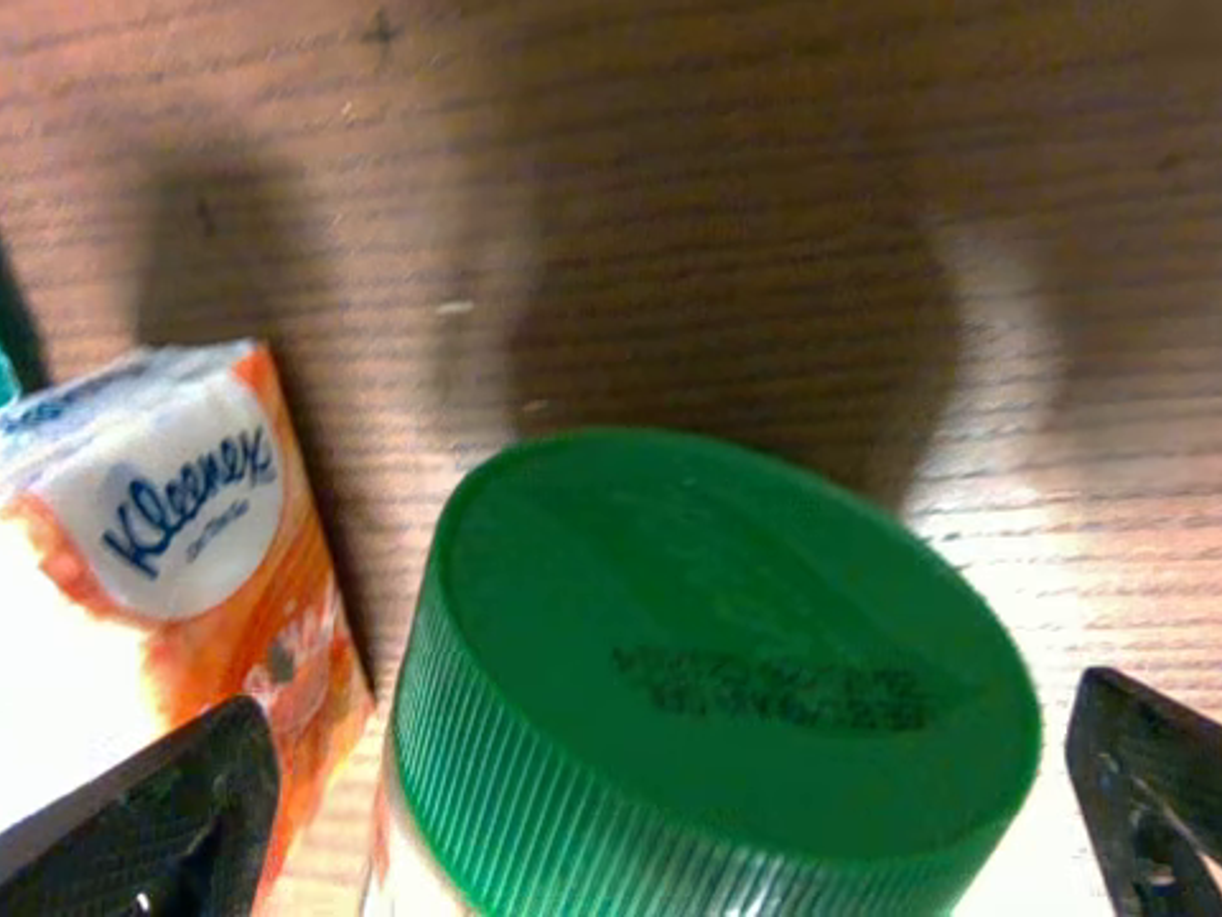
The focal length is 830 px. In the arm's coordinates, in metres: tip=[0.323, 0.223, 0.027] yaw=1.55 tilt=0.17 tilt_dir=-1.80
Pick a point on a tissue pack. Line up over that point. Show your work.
Tissue pack: at (202, 551)
Spot straight below the gripper: (692, 584)
Error right in the image ≈ -0.057 m
Error up in the image ≈ 0.019 m
Image right, in the arm's axes = (cos(yaw), sin(yaw)) = (cos(1.55), sin(1.55)) = (0.021, 1.000)
Image up, in the arm's axes = (-sin(yaw), cos(yaw)) = (-1.000, 0.021)
Move = error right × image right + error up × image up = -0.057 × (0.021, 1.000) + 0.019 × (-1.000, 0.021) = (-0.020, -0.057) m
Target = tip + move = (0.323, 0.223) + (-0.020, -0.057) = (0.303, 0.166) m
Length of the move = √((-0.020)² + (-0.057)²) = 0.060 m
Lined up before the move (within 0.02 m)? 0.060 ≥ 0.02, so no
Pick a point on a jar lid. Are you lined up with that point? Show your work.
Jar lid: at (711, 676)
Spot straight below the gripper: (692, 584)
Error right in the image ≈ 0.008 m
Error up in the image ≈ 0.021 m (as if seen from straight overhead; perspective puts the point's pixel below the landing spot)
Image right, in the arm's axes = (cos(yaw), sin(yaw)) = (cos(1.55), sin(1.55)) = (0.021, 1.000)
Image up, in the arm's axes = (-sin(yaw), cos(yaw)) = (-1.000, 0.021)
Move = error right × image right + error up × image up = 0.008 × (0.021, 1.000) + 0.021 × (-1.000, 0.021) = (-0.021, 0.008) m
Target = tip + move = (0.323, 0.223) + (-0.021, 0.008) = (0.302, 0.231) m
Length of the move = √((-0.021)² + 0.008²) = 0.022 m
Lined up (within 0.02 m)? 0.022 ≥ 0.02, so no
